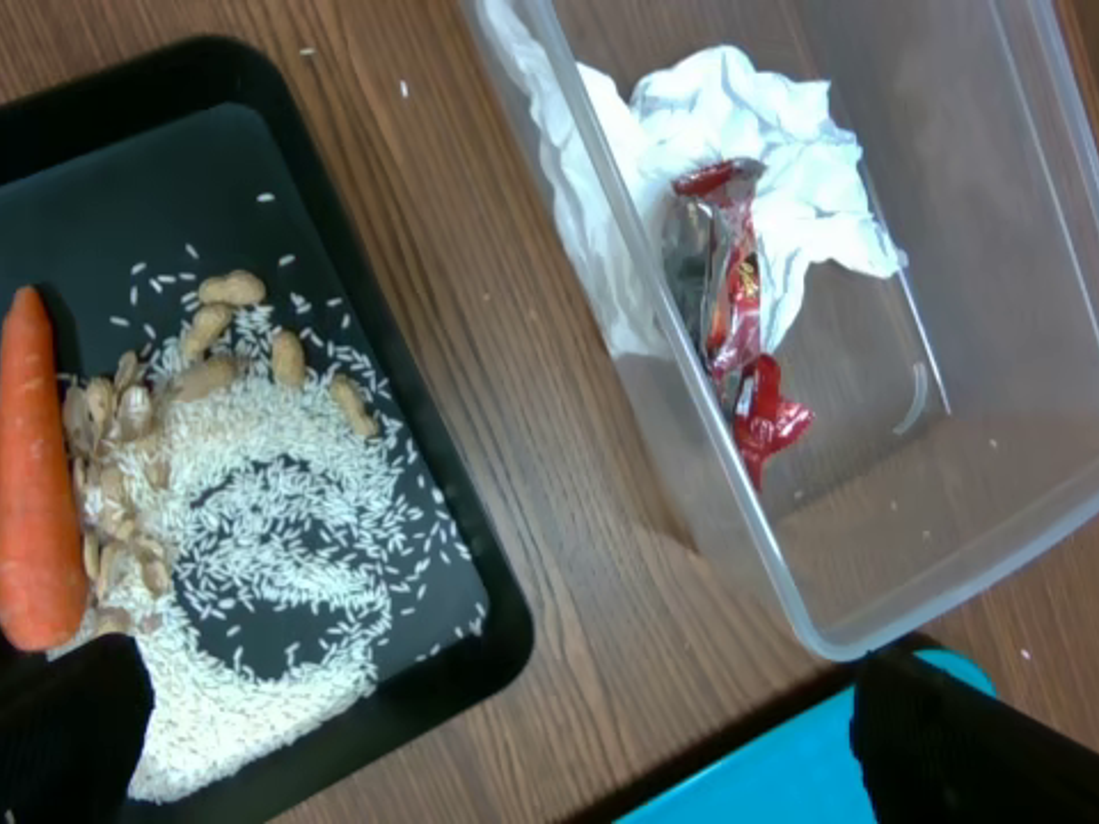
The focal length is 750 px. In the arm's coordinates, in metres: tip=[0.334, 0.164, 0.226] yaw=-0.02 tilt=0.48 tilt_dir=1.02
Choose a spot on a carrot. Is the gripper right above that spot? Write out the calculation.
Carrot: at (35, 548)
Where the gripper would land: (364, 468)
Error right in the image ≈ -0.120 m
Error up in the image ≈ -0.023 m
Image right, in the arm's axes = (cos(yaw), sin(yaw)) = (cos(-0.02), sin(-0.02)) = (1.000, -0.020)
Image up, in the arm's axes = (-sin(yaw), cos(yaw)) = (0.020, 1.000)
Move = error right · image right + error up · image up = -0.120 · (1.000, -0.020) + (-0.023) · (0.020, 1.000) = (-0.120, -0.021) m
Goal = tip + move = (0.334, 0.164) + (-0.120, -0.021) = (0.214, 0.143) m
Length of the move = √((-0.120)² + (-0.021)²) = 0.122 m
Lined up (within 0.02 m)? 0.122 ≥ 0.02, so no
